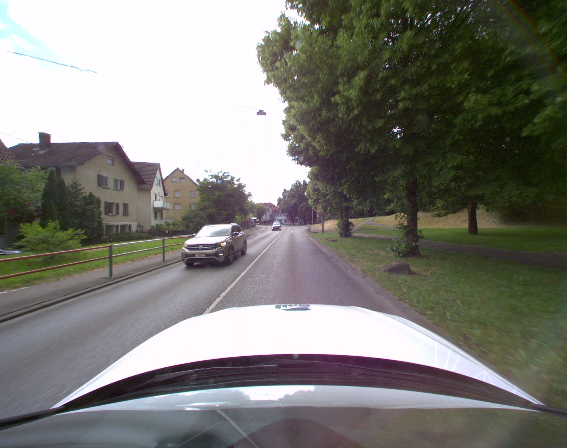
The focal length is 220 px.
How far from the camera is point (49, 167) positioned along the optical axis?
19.1 meters

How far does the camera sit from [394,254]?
785 centimetres

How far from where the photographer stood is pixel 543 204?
2497cm

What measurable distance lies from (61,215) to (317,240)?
62.1 ft

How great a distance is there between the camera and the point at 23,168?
1606 centimetres

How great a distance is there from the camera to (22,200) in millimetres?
14611

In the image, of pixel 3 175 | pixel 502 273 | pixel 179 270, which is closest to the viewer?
pixel 502 273

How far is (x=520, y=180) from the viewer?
17.2 feet

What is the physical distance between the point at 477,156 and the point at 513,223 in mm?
24217

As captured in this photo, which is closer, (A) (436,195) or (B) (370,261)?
(B) (370,261)

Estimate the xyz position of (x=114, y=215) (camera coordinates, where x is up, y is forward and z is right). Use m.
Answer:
(0.95, 24.04, -18.09)

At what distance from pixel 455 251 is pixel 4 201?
83.0 ft

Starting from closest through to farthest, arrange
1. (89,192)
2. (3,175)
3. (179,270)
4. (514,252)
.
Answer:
(179,270) → (514,252) → (3,175) → (89,192)

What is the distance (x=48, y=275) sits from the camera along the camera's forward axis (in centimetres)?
631

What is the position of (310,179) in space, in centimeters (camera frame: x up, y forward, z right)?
(239, 1168, 148)

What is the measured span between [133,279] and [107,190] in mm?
22146

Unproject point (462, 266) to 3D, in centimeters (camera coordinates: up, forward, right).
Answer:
(-118, 602, 504)

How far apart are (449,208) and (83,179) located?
34794 mm

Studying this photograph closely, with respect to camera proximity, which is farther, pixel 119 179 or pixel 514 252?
pixel 119 179

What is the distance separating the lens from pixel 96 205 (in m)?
19.6

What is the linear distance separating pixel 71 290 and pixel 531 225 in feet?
116

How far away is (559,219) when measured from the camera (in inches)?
866
